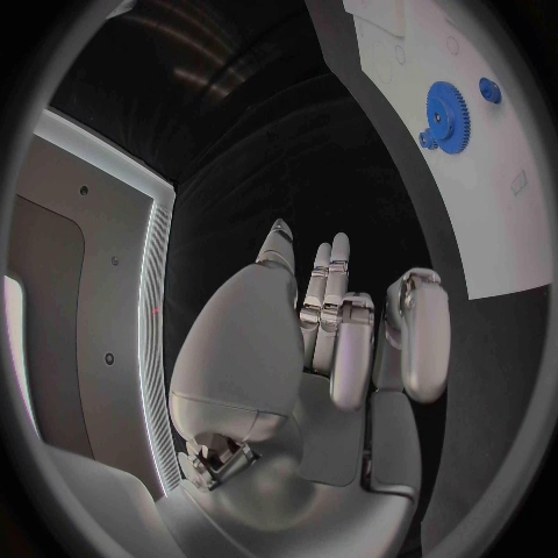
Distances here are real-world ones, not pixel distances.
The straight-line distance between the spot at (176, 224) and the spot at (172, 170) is 53 centimetres.
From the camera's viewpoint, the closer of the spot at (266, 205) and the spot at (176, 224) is the spot at (266, 205).
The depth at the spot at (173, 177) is 137 centimetres.
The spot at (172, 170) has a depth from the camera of 130 centimetres.
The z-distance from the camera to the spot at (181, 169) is 132 centimetres.
